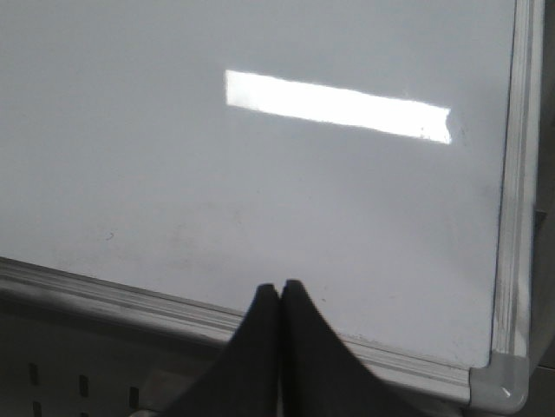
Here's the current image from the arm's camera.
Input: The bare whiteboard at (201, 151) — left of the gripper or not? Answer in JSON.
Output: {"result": true}
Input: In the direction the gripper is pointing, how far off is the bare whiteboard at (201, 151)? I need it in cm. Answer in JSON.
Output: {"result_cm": 15.6}
